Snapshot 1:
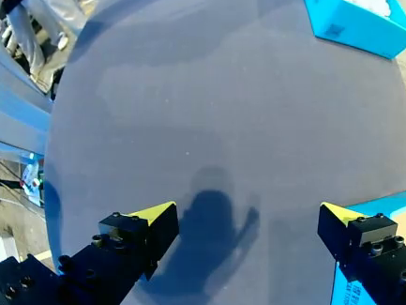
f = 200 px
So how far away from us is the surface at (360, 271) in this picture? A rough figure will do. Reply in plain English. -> Its depth is about 54 mm.
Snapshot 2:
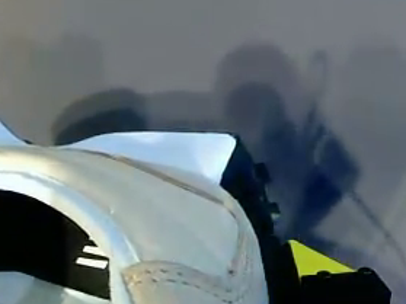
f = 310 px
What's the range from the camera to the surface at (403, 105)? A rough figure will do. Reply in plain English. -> It's roughly 332 mm from the lens.
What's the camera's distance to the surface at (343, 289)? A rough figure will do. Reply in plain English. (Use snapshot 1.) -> The surface at (343, 289) sits about 242 mm away.
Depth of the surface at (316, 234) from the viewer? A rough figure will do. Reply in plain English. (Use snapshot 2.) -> The surface at (316, 234) sits about 377 mm away.
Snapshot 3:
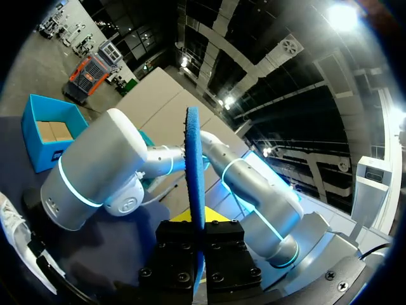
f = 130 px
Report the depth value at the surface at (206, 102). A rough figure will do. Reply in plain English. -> Around 8536 mm.
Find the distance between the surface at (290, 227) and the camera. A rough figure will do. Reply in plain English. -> 234 mm.
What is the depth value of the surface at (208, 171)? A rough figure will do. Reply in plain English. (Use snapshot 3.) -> It's about 2102 mm away.
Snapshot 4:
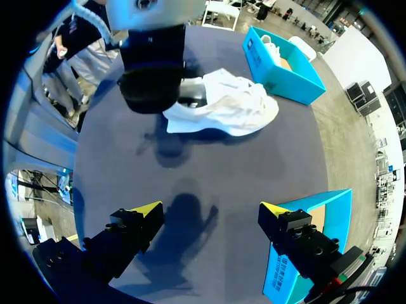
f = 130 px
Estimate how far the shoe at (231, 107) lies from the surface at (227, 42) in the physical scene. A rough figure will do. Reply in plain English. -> Around 588 mm.
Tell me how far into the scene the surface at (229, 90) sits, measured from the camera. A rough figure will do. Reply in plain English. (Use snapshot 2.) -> Roughly 368 mm from the viewpoint.
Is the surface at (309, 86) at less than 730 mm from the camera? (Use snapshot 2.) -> Yes
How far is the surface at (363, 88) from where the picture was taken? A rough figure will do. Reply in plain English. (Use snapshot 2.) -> Roughly 339 mm.
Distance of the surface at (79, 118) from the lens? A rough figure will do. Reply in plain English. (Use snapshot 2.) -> That's 409 mm.
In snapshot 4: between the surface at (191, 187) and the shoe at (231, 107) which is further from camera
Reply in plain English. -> The surface at (191, 187) is further.
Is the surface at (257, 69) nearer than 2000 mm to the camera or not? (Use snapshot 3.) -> No
